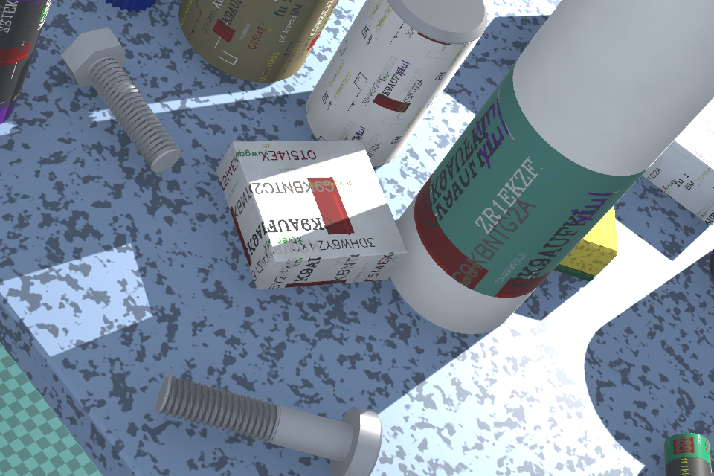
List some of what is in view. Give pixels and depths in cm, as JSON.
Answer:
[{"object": "can", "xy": [392, 71], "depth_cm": 75.6}]

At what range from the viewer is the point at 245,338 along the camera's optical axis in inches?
28.09

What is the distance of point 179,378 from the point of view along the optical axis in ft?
2.152

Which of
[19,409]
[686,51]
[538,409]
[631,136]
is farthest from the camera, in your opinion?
[19,409]

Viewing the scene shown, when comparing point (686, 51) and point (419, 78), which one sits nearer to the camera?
point (686, 51)

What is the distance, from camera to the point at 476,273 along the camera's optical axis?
73.6 cm

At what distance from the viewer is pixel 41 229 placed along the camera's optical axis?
2.294 feet

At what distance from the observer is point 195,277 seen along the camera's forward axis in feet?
2.371

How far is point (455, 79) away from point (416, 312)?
204mm

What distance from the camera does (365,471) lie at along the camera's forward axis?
0.664 meters

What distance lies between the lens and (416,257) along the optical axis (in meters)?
0.757

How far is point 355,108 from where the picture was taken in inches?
30.86

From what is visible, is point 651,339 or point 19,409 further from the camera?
point 19,409

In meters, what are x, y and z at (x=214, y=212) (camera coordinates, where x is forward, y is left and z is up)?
(0.754, 0.080, 0.014)

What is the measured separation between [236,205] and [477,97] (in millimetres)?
230

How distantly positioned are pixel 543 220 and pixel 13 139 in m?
0.288

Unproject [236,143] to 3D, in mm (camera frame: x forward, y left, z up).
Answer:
(751, 67, 53)

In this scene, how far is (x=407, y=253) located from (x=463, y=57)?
4.56 inches
